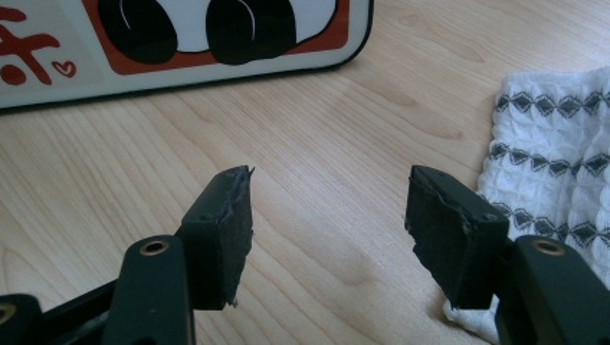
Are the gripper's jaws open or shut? They are open
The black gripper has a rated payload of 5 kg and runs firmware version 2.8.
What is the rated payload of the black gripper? The black gripper's rated payload is 5 kg.
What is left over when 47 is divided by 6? The remainder is 5, because 6 times 7 is 42.
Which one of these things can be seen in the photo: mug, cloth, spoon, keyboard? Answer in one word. Cloth
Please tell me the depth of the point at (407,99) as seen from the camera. 193 mm
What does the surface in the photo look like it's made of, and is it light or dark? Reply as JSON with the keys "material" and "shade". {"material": "wood", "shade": "light"}
